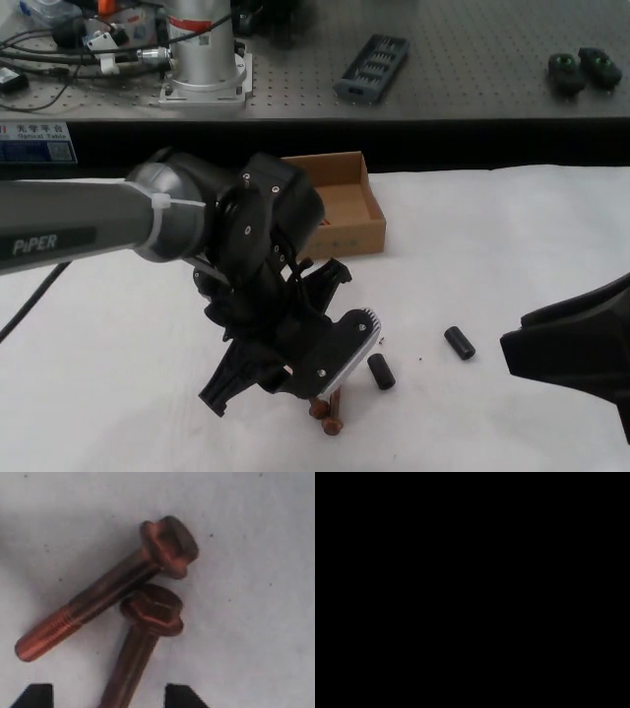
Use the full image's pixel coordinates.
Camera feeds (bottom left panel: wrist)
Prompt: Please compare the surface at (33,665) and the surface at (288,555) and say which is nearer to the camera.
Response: surface at (288,555)

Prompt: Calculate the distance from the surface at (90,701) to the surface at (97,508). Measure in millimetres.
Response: 69

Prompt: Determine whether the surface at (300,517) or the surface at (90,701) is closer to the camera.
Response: surface at (300,517)

